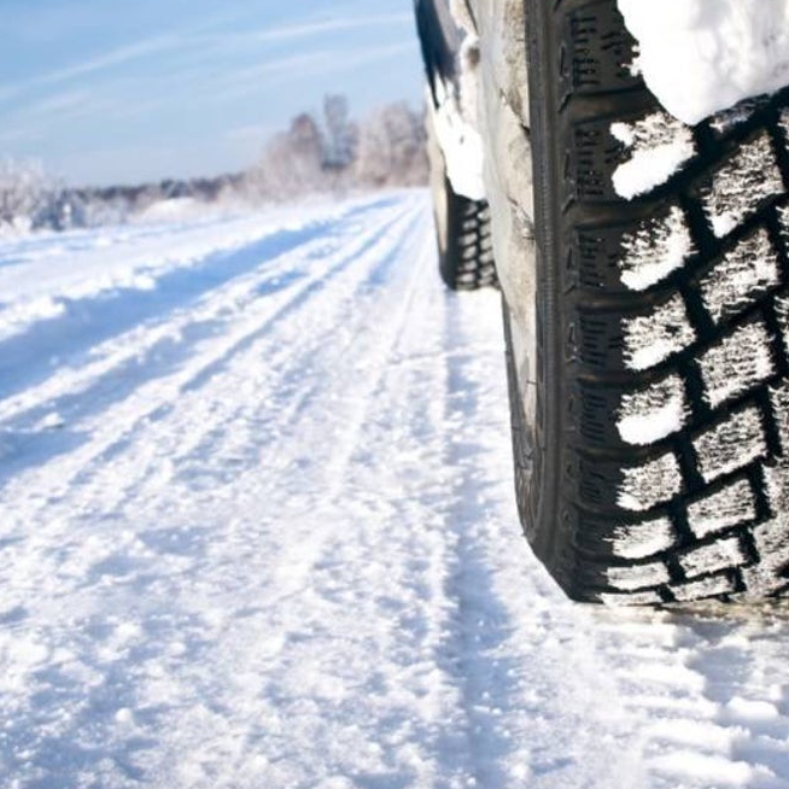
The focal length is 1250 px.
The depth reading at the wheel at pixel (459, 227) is 3.58 metres.
